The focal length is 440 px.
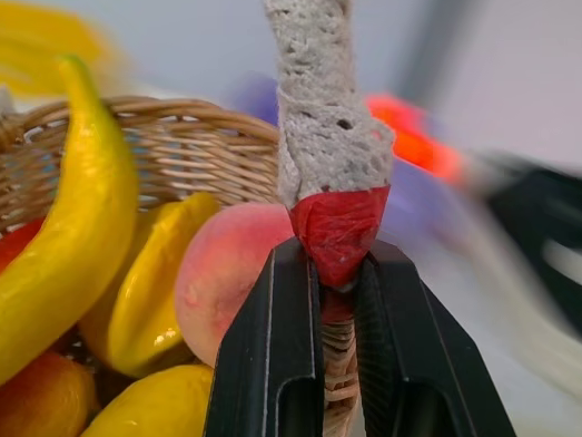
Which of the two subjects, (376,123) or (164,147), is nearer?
(376,123)

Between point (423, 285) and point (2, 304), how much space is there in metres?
0.15

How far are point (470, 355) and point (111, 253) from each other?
162mm

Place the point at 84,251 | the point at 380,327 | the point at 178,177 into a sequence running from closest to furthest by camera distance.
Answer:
the point at 380,327 → the point at 84,251 → the point at 178,177

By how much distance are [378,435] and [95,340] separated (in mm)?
159

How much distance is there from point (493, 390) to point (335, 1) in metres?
0.06

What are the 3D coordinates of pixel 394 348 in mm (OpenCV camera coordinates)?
(15, 19, 63)

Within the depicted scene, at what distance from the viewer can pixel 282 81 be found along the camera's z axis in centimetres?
7.5

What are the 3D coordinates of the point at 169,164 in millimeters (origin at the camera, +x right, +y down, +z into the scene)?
(-67, -30, 244)

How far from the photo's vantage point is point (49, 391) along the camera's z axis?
0.563 ft

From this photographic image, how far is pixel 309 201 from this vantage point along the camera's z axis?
7.5 centimetres

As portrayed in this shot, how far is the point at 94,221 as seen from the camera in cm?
18.4

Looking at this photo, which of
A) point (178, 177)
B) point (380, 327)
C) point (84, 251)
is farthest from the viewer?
point (178, 177)

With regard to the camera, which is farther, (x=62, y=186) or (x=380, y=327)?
(x=62, y=186)

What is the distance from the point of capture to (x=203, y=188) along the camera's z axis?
9.74 inches

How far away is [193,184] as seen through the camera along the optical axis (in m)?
0.25

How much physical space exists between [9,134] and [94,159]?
0.06m

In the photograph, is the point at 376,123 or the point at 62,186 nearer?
the point at 376,123

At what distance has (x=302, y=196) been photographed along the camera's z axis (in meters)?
0.07

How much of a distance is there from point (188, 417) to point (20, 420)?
6.7 centimetres

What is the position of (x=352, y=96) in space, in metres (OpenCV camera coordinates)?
(0.010, -0.021, 0.075)

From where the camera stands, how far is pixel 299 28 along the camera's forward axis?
2.81 inches

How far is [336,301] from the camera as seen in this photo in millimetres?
83
